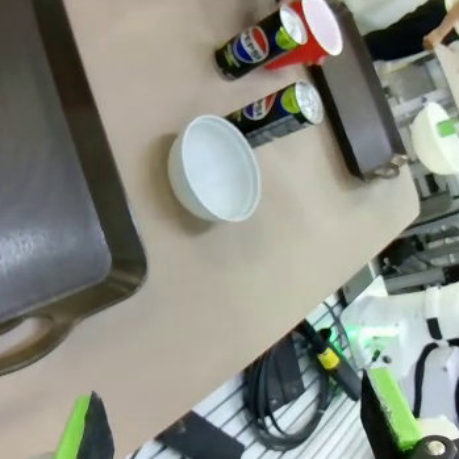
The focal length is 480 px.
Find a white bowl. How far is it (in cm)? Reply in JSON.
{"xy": [213, 167], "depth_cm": 53.0}
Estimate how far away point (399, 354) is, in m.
0.940
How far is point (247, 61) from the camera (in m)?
0.574
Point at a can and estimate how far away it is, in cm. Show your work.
Location: (280, 30)
Edges: (251, 28), (269, 61)
Span in pixels = √((269 − 251)² + (61 − 28)²) = 38 px
Real span ≈ 4.6 cm
Depth = focal length × real span ÷ span in pixels = 480 × 4.6 ÷ 38 = 58.1 cm
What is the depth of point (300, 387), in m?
0.795
